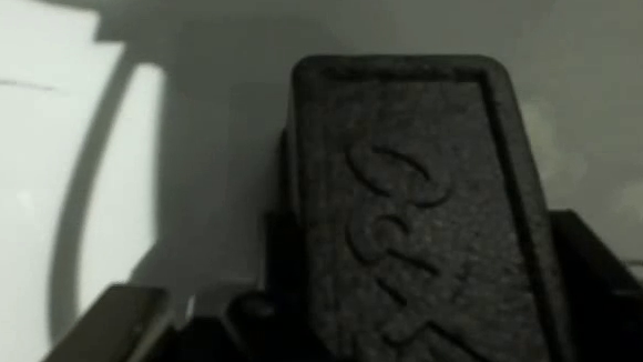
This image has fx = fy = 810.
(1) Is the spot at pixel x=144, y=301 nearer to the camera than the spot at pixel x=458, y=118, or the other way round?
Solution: spot at pixel x=144, y=301
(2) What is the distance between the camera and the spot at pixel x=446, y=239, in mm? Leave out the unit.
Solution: 147
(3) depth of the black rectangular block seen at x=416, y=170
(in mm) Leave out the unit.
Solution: 157
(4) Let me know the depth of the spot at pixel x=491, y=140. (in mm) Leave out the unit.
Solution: 163
